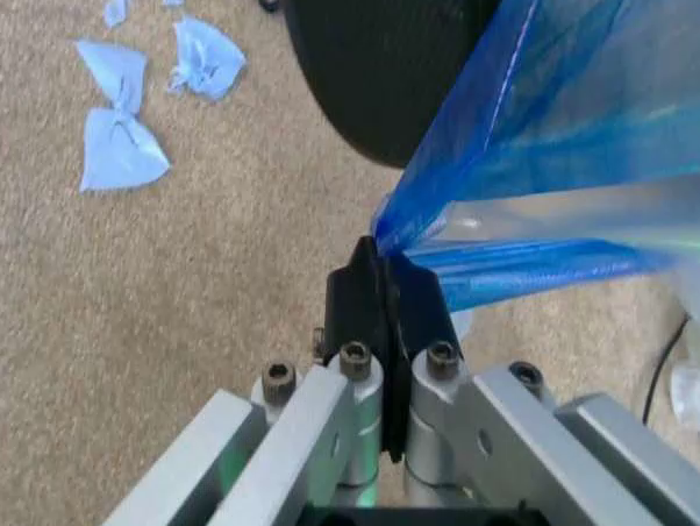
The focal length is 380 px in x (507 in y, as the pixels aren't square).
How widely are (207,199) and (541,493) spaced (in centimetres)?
30.6

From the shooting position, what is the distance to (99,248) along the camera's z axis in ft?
0.889

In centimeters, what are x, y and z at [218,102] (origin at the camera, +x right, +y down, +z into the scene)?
(-12.0, -10.9, 33.8)

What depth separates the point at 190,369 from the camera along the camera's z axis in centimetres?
28.8

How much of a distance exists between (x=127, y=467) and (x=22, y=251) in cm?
13.1

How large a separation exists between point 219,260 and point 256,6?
0.666 feet

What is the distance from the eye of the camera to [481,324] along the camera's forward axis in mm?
451

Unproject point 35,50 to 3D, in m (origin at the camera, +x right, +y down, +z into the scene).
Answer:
(-0.234, -0.119, 0.272)

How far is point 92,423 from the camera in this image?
25.2 centimetres

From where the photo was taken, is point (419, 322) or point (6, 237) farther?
point (6, 237)

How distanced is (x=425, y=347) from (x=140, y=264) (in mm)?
260

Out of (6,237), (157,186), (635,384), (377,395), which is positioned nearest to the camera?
(377,395)

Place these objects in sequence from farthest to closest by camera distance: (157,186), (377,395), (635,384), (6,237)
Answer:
1. (635,384)
2. (157,186)
3. (6,237)
4. (377,395)

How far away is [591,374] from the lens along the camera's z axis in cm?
54.1

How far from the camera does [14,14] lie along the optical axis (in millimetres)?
270

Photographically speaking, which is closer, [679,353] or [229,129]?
[229,129]

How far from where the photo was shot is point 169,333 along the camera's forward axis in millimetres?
285

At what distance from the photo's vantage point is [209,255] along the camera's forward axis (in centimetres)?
31.1

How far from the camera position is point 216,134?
1.090 feet

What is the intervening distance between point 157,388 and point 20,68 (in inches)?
7.90

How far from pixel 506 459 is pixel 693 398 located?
0.771 metres

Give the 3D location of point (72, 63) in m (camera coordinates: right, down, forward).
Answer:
(-0.214, -0.116, 0.283)
